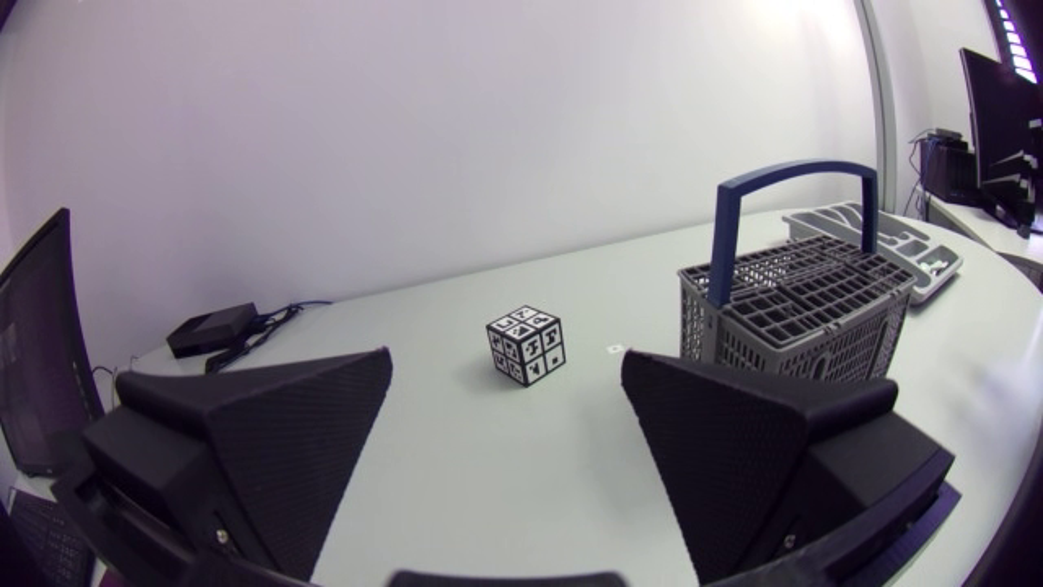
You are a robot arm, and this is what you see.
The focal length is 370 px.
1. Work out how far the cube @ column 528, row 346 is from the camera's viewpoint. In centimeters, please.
approx. 37.9 cm
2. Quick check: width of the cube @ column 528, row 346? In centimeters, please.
approx. 8.6 cm
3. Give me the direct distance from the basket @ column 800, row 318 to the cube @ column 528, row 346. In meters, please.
approx. 0.262 m
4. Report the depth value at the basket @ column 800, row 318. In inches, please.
approx. 7.5 in
